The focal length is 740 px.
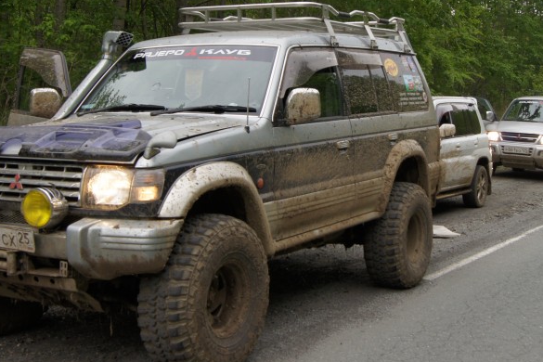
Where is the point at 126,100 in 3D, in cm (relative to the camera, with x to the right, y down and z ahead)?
(-108, -60, 564)

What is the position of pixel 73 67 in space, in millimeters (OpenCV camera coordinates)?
(-3527, -2045, 13553)

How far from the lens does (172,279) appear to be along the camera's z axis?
13.9 ft

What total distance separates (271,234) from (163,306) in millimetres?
1087

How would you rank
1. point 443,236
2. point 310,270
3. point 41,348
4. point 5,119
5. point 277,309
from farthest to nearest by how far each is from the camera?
point 5,119 → point 443,236 → point 310,270 → point 277,309 → point 41,348

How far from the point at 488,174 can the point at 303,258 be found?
588 cm

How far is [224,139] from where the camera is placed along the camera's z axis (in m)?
4.67

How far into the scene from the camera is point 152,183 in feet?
13.8

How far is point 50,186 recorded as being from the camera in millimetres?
4342

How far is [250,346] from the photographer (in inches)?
185

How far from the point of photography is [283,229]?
523 centimetres

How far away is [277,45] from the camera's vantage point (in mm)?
5502

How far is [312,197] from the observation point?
214 inches

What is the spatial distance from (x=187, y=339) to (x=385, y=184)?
105 inches

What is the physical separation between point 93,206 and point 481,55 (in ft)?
80.2

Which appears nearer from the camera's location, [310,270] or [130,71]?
[130,71]

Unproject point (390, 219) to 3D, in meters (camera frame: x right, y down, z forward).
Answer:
(1.01, 0.33, 6.30)

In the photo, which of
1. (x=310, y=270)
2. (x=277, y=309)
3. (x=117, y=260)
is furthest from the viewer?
(x=310, y=270)

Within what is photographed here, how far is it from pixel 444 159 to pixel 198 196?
7415 millimetres

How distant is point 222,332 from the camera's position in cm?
461

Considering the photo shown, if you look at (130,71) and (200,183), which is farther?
(130,71)

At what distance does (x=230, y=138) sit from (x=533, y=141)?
13280 mm

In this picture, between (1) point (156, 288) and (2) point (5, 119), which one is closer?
(1) point (156, 288)
